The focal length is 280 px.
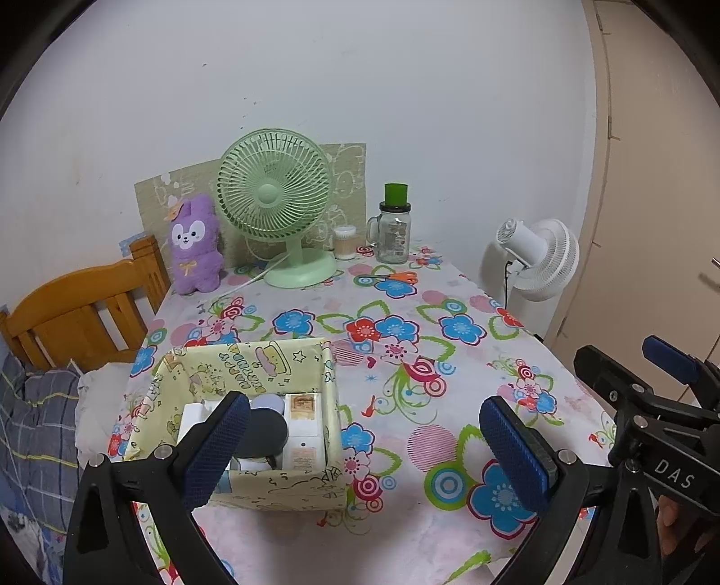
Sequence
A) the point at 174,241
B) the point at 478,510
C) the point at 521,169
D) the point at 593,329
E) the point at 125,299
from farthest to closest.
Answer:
the point at 593,329 → the point at 521,169 → the point at 125,299 → the point at 174,241 → the point at 478,510

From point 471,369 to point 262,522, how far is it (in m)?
0.33

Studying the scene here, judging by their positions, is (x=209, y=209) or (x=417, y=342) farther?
(x=209, y=209)

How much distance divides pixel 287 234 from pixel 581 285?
1306 mm

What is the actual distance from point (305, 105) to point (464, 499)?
76.8cm

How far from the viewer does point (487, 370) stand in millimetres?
370

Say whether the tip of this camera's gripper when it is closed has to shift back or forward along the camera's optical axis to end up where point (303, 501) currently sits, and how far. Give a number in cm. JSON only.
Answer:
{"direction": "forward", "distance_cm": 6.0}

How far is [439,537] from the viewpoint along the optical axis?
7.59 inches

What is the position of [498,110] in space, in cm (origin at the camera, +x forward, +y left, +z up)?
(60.7, -42.1, 63.6)

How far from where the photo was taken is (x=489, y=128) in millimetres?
642

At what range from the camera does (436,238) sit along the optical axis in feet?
2.67

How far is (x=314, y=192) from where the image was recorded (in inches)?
17.06

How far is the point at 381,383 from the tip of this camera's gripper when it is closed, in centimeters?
23.7

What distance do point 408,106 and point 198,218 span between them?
58.7cm

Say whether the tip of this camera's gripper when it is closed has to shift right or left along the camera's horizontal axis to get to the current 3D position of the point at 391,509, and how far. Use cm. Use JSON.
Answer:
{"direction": "right", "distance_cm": 2.8}

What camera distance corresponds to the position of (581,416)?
11.04 inches

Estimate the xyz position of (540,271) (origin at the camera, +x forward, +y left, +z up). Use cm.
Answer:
(71.7, -54.3, 13.2)

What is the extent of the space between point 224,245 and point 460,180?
69.0 cm

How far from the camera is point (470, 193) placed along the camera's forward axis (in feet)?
2.49

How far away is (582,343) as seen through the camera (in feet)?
3.49

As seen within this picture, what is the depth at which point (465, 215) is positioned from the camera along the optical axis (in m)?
0.80

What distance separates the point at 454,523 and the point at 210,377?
311mm

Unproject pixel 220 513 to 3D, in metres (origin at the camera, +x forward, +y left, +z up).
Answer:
(0.203, 0.147, -0.206)

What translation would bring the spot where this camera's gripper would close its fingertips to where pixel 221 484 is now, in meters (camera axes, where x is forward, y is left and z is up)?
(0.025, 0.103, -0.090)

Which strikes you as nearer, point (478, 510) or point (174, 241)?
point (478, 510)

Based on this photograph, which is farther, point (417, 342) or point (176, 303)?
point (176, 303)

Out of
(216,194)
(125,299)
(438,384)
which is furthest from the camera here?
(125,299)
